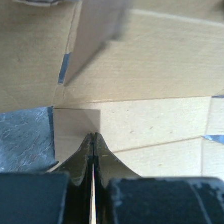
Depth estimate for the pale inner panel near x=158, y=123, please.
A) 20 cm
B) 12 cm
A
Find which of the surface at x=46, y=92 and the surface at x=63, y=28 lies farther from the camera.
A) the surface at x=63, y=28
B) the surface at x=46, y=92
B
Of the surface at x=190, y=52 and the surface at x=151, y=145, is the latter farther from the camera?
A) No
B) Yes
B
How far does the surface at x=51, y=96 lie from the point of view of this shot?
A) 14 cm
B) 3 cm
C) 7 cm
A
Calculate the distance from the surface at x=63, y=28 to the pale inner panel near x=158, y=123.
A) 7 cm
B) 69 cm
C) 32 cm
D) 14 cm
D
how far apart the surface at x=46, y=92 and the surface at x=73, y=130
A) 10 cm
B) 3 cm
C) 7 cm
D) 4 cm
D
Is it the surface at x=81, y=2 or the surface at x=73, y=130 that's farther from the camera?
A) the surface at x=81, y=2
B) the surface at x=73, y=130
B
